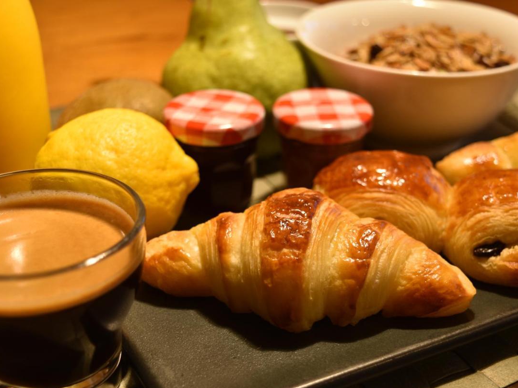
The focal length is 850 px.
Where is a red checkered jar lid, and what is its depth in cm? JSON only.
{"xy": [215, 118], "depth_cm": 41.7}
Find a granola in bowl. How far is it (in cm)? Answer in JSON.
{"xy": [431, 50], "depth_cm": 49.2}
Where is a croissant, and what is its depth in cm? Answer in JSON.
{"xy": [307, 264], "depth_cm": 34.8}
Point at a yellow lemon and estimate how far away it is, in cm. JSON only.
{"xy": [127, 159], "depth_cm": 38.5}
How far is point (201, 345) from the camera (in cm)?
34.8
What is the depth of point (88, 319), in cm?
31.2
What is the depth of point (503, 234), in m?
0.378
